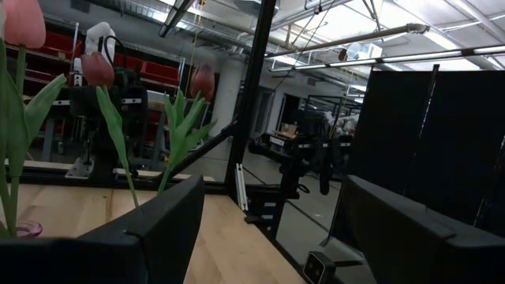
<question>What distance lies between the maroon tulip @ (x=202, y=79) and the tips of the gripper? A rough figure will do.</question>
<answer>Estimated at 31 cm.</answer>
